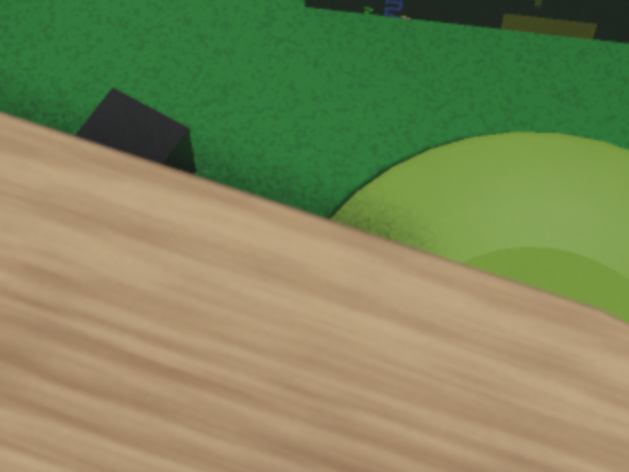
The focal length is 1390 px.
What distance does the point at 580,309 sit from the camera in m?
0.222

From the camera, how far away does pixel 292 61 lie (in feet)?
2.028

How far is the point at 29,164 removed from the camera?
9.19 inches

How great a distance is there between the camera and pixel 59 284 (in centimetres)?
22.4

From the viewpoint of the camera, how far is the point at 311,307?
222 millimetres

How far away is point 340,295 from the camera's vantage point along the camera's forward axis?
0.731ft

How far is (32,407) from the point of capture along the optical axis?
215mm
